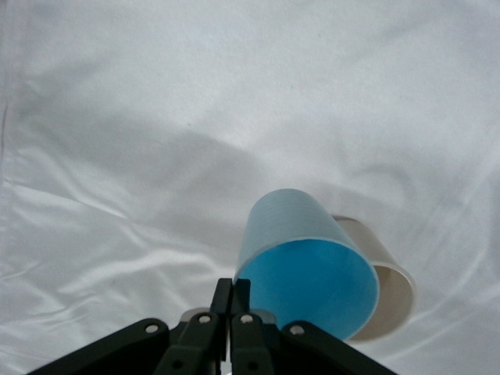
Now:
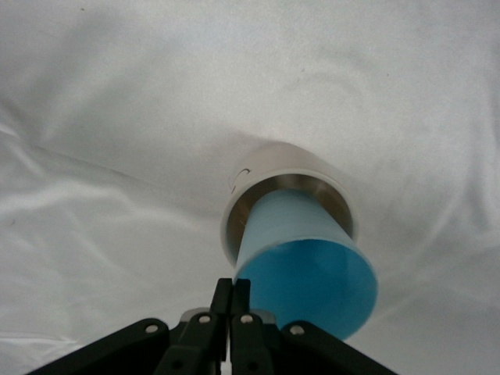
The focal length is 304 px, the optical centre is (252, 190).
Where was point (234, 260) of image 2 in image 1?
hidden
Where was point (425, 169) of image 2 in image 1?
[456, 234]
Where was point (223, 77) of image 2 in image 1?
[298, 171]
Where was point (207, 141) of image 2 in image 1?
hidden
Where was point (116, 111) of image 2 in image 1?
[209, 197]
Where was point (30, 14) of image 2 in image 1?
[148, 130]
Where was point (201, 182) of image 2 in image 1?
hidden
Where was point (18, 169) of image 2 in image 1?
[123, 242]
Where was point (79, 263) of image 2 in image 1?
[166, 312]
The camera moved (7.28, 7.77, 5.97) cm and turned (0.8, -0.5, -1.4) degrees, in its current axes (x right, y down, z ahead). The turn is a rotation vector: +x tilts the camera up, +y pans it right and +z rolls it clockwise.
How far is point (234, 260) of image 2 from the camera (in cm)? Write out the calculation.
In image 1: hidden, so can't triangulate
Depth ≈ 20.5 cm
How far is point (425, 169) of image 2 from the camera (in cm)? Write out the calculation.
In image 1: (456, 234)
Lens distortion: small
Corrected for the turn = (456, 234) rotated by (-0.8, 0.5, 1.4) degrees = (459, 244)
Disparity in y = 244 − 169 = 75 px
Pixels from centre = 244 − 190 = 54 px
Depth = (focal length × move down − pixels from centre × move ahead) / disparity = (304 × 7.77 − 54 × 5.97) / 75 = (2362.08 − 322.38) / 75 = 2039.7 / 75 = 27.2 cm
